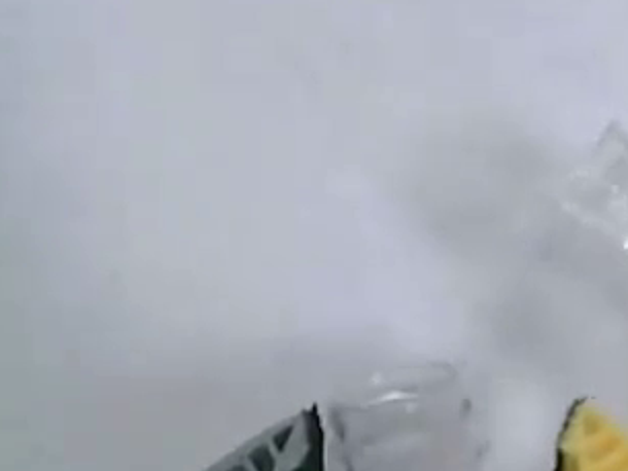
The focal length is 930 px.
(1) what depth is the point at (188, 62) at
Solution: 136 millimeters
(2) Depth reading at the point at (427, 235)?
Solution: 133 millimeters
(3) camera to the point at (297, 305) distance pls
Solution: 140 millimeters
(4) how far the point at (188, 62) from the point at (565, 235)
Solution: 59 millimeters
(5) The point at (538, 383) is how far from the camera?
Solution: 136 millimeters
(6) How far is it from the point at (538, 383) over to the point at (274, 87)?
Solution: 58 millimeters
(7) need distance the point at (227, 299) to the point at (297, 305)
Solution: 11 millimeters
(8) Give me the depth of the point at (565, 235).
Solution: 129 millimeters
